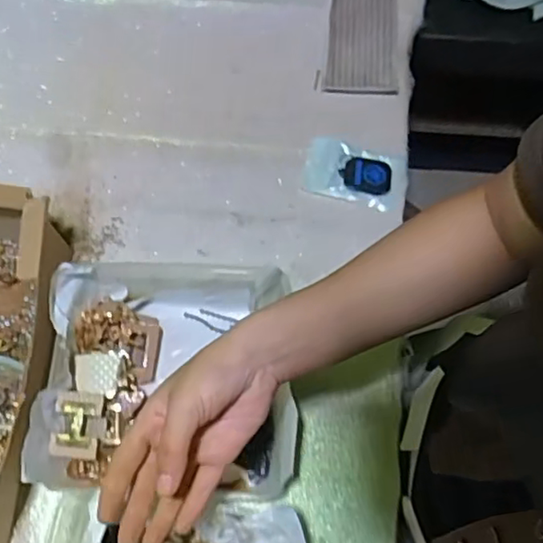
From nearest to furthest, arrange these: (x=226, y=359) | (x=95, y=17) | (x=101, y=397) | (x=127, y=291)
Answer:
(x=226, y=359), (x=101, y=397), (x=127, y=291), (x=95, y=17)

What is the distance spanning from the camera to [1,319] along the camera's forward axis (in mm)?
588

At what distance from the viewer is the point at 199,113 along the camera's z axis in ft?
2.29

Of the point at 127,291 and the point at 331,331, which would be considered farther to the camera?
the point at 127,291

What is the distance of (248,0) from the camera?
2.389 ft

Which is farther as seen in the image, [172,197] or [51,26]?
[51,26]

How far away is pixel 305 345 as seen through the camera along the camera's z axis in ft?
1.37

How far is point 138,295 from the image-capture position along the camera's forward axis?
60.3cm

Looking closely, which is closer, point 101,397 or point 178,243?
point 101,397

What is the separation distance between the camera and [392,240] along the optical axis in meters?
0.44

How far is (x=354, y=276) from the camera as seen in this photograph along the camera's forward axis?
0.43 m

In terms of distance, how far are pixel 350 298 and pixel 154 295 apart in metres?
0.24

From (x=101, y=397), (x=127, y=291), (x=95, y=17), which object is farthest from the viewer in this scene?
(x=95, y=17)

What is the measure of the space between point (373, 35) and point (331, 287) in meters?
0.41

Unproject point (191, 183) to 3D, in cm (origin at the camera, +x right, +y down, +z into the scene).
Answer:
(-8.4, -9.2, 66.3)

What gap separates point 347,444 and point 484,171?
3.466ft

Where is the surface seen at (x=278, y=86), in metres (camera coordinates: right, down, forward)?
(0.007, -0.203, 0.708)

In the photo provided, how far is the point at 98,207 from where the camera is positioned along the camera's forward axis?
2.106ft

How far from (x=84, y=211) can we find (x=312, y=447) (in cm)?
32.2

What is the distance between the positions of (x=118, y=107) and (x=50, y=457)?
0.38m

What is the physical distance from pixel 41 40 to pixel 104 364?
1.332 ft

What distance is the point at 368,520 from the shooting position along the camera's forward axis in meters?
0.56

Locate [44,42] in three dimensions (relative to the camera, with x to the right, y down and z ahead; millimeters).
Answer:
(-258, -259, 723)
